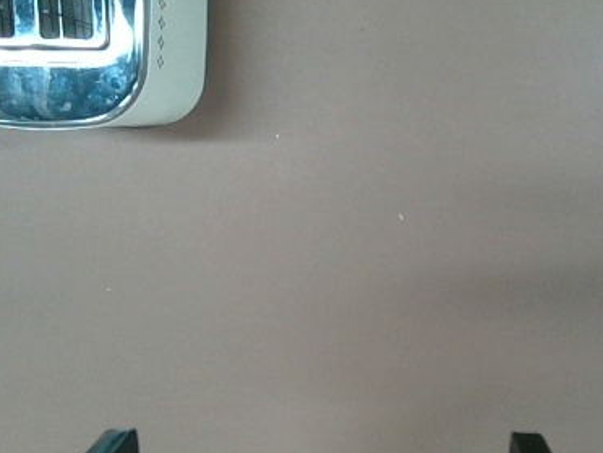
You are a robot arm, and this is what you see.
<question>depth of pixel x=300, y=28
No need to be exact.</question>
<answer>58 cm</answer>
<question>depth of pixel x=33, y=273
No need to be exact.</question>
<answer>64 cm</answer>
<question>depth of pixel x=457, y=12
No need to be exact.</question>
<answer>56 cm</answer>
